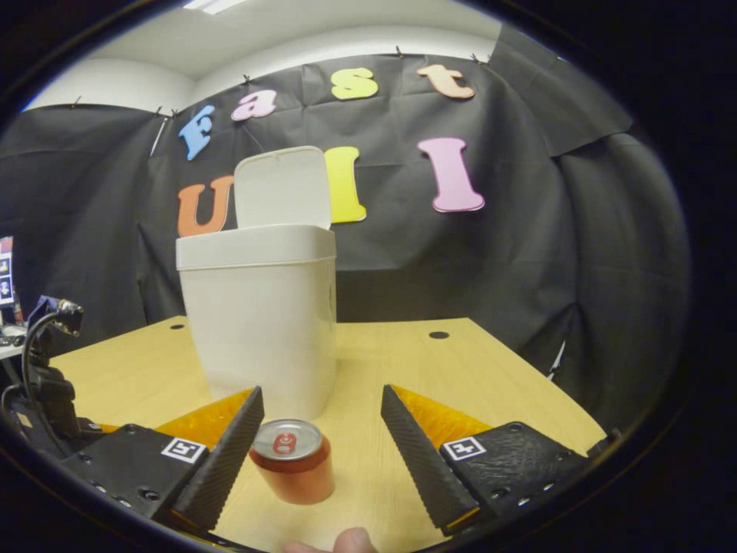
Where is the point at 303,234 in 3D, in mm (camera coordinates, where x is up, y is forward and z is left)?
(52, 254, 69)

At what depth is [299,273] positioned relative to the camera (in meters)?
0.26

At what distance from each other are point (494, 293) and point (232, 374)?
0.74m

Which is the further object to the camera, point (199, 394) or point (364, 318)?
point (364, 318)

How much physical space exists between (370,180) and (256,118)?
64.5cm

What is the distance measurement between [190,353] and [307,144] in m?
0.86

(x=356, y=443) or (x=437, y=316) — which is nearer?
(x=356, y=443)

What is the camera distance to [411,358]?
49.4 centimetres

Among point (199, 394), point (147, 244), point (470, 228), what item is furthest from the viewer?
point (147, 244)

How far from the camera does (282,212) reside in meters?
0.42

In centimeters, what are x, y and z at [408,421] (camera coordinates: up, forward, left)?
(-7.8, 9.8, -2.3)

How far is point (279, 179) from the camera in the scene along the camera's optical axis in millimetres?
408

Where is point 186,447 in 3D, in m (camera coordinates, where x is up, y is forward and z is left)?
(-0.072, 0.049, 0.062)

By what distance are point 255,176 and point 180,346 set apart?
1.714ft

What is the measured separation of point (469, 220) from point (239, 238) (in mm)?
666

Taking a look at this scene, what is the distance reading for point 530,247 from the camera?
0.68 m

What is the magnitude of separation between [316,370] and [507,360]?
0.40m

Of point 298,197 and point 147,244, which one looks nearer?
point 298,197

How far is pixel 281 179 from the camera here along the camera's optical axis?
40.8 centimetres

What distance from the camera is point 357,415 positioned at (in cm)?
30.5

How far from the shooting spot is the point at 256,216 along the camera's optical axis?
16.63 inches

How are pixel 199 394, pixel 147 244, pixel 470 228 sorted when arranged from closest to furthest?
pixel 199 394, pixel 470 228, pixel 147 244

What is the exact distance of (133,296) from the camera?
2.490ft
